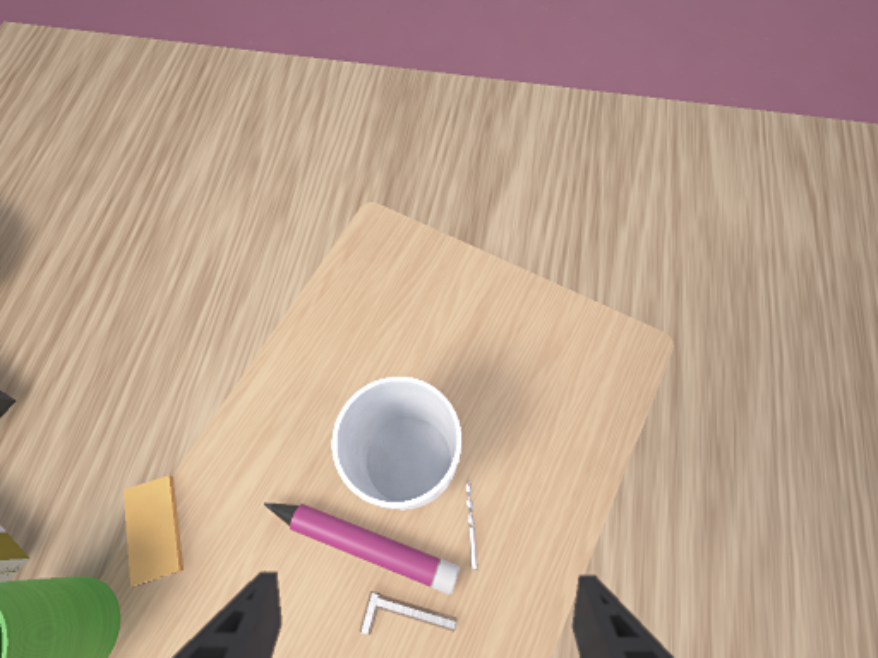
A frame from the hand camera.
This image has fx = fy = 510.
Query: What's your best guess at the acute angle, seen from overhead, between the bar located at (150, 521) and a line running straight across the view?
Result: 73°
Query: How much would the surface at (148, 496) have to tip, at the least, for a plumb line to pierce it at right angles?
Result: 0°
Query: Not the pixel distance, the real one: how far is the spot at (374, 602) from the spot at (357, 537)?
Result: 40 mm
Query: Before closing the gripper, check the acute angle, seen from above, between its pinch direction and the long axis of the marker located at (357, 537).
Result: 19°
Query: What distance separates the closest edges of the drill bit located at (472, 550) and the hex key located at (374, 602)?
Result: 28 mm
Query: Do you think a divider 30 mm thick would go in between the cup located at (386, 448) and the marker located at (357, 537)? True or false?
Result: false
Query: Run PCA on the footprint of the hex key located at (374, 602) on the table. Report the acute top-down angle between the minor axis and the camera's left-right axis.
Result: 72°
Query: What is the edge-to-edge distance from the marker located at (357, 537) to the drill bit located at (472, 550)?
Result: 8 mm
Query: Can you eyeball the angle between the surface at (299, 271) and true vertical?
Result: 89°
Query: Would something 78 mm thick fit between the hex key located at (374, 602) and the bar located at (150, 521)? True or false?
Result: true
